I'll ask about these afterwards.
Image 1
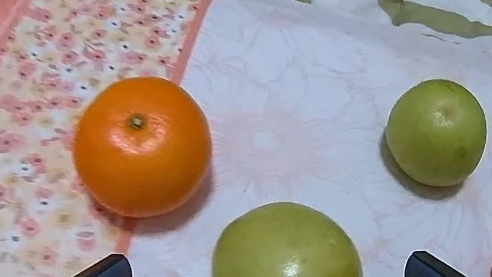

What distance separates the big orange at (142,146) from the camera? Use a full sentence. From the viewpoint of this photo, the big orange at (142,146) is 6.6 inches away.
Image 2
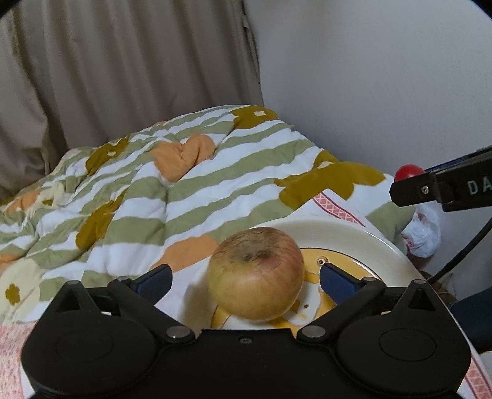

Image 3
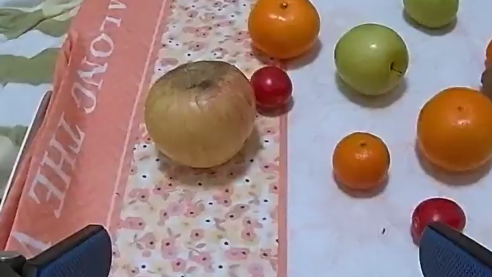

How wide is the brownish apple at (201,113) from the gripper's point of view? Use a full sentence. The true width of the brownish apple at (201,113) is 2.8 inches.
